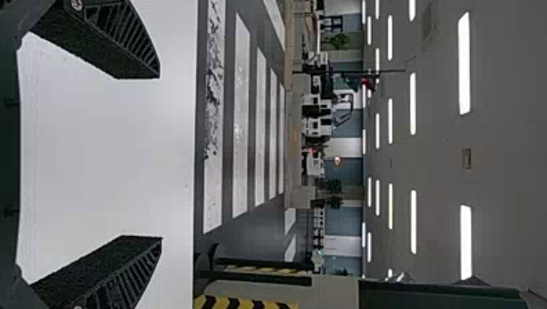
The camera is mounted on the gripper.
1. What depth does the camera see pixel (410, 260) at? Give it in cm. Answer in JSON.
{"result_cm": 615}
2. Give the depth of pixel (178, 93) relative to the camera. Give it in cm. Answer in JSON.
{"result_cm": 56}
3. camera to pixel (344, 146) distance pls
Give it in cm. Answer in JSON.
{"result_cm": 1350}
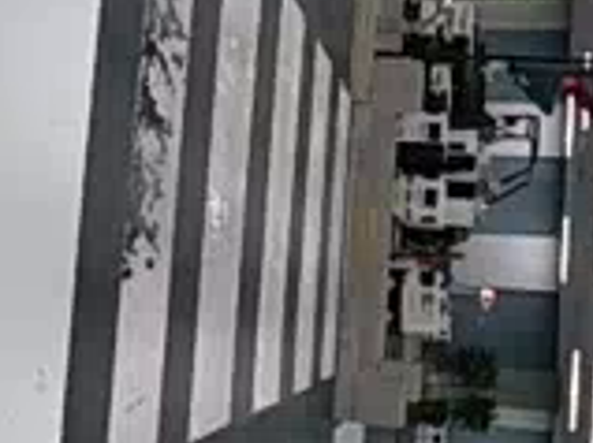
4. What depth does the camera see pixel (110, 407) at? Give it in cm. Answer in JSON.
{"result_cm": 241}
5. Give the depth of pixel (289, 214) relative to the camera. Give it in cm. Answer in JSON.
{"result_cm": 457}
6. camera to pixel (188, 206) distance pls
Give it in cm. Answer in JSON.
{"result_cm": 299}
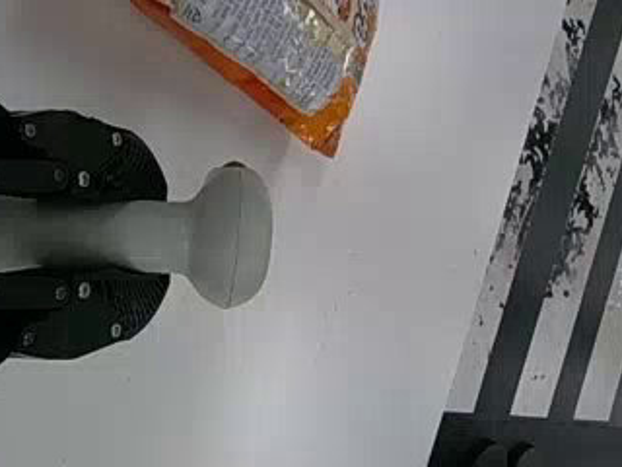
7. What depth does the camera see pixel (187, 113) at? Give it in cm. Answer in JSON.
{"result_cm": 29}
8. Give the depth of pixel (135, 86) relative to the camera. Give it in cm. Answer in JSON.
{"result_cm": 27}
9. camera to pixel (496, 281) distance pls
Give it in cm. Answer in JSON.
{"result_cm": 188}
